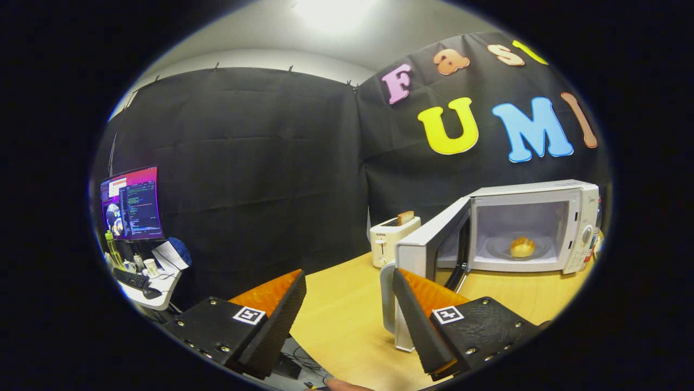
Calculate the distance from the cream boxy toaster near (391, 239) to the point near (341, 321). Round it.
Answer: 31 cm
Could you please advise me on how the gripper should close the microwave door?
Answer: Push the door gently from its outer side and swing it around its hinge until it shuts, keeping the gripper clear of the gap.
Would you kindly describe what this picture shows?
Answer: A fisheye view shows a two-jawed gripper with orange inner surfaces in front of a wooden table holding kitchen appliances, with black curtains and colourful letters behind and a computer monitor off to the left.
Estimate the camera's range to pixel (297, 129). Round it.
Answer: 89 cm
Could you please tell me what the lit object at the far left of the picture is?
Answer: It is a computer monitor that is switched on.
Find the depth of the point near (341, 321). Round it.
Answer: 30 cm
Find the distance between the cream boxy toaster near (391, 239) and the camera. Round it.
Answer: 52 cm
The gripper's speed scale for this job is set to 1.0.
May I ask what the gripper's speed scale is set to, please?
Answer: The gripper's speed scale is set to 1.0.
